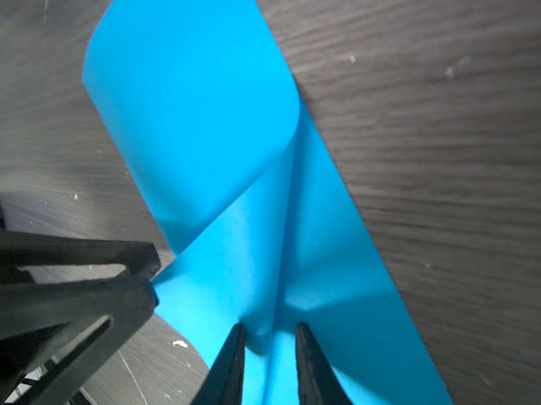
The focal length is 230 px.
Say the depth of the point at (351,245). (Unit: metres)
0.074 metres
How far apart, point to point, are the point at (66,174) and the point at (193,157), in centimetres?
14.6 centimetres
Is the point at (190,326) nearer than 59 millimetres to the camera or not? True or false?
false
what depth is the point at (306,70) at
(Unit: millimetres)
70 millimetres
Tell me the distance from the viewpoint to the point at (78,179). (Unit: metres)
0.167 metres
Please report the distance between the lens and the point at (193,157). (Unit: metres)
0.097 metres
